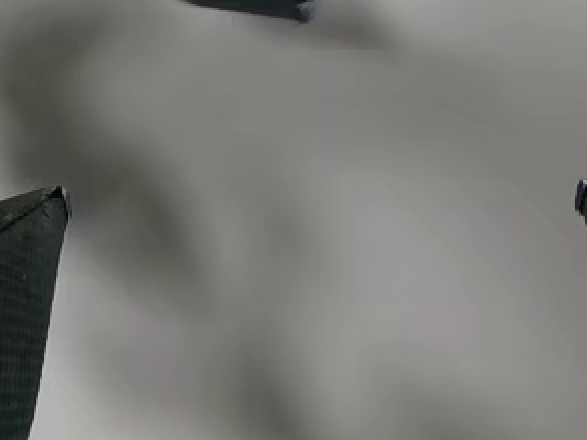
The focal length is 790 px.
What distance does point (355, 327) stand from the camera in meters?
0.160

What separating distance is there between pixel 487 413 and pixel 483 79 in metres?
0.077

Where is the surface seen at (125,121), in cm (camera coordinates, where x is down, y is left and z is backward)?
(-2.8, 4.7, -21.6)

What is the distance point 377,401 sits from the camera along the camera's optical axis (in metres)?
0.151

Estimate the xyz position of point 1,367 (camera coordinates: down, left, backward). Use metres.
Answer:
(0.014, 0.028, -0.077)

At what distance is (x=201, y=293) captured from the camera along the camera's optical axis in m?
0.176

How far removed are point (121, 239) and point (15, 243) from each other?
4.40 inches

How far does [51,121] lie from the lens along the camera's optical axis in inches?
8.91

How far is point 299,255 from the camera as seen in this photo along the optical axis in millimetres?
173

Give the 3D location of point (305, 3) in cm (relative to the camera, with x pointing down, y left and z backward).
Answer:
(-4.0, -0.2, -14.0)

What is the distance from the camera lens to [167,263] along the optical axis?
18.5 centimetres

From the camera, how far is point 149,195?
0.650 feet

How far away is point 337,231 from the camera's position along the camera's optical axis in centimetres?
17.3

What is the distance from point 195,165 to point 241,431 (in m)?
0.071

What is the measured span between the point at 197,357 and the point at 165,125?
7.0 centimetres

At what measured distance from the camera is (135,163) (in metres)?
0.206

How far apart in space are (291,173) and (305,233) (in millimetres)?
18
